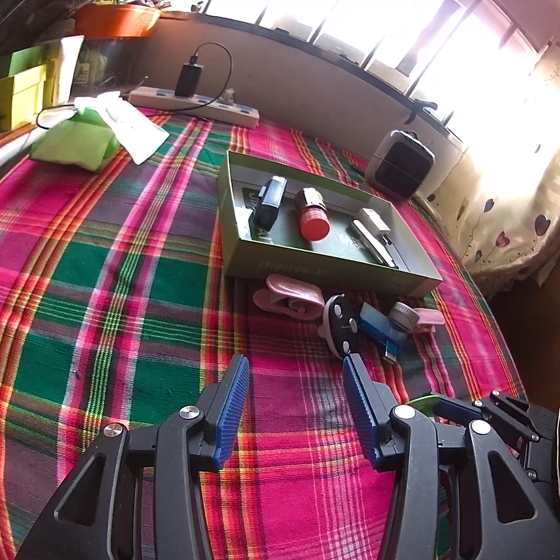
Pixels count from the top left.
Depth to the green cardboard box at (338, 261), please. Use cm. 19.9
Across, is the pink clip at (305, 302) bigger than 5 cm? No.
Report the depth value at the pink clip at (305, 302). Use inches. 7.6
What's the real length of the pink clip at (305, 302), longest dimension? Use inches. 1.9
